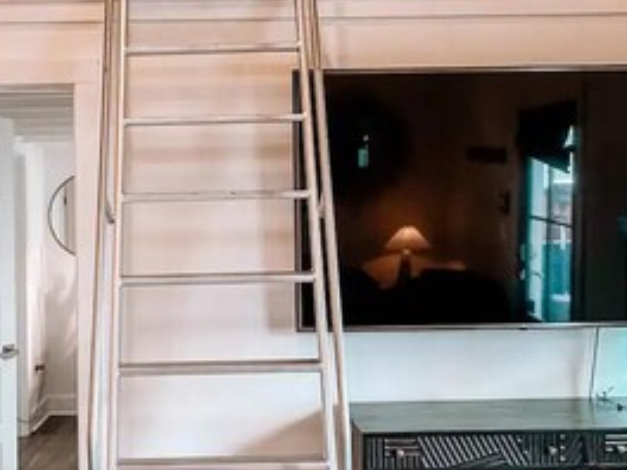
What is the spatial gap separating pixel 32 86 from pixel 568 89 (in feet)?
6.61

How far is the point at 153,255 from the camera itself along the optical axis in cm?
318

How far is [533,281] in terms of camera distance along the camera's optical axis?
3064 mm

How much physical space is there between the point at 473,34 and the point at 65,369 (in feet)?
15.3

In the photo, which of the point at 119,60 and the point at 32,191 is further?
the point at 32,191

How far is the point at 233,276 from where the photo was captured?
7.96ft

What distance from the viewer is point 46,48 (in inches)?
124

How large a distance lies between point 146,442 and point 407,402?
1.00 metres

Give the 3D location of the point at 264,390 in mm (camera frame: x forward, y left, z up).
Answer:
(3200, 193, -590)

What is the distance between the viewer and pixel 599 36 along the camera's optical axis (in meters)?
3.35

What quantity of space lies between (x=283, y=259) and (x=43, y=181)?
12.9 feet

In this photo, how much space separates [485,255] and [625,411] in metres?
0.73

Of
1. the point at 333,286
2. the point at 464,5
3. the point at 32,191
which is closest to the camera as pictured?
the point at 333,286

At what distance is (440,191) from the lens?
3.02 meters

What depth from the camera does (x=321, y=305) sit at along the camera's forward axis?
239 centimetres

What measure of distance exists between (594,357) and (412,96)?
49.3 inches

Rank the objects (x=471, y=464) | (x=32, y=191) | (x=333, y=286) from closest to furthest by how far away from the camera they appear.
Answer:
(x=333, y=286)
(x=471, y=464)
(x=32, y=191)

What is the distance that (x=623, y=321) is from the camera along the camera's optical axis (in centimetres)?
311

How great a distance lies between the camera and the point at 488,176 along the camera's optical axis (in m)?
3.05

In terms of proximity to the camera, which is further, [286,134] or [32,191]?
[32,191]

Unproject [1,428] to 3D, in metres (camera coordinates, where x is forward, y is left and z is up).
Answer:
(3.85, 1.48, -0.91)

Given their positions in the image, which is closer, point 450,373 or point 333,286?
point 333,286

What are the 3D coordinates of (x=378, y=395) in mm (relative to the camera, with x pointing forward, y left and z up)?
(3247, -240, -608)
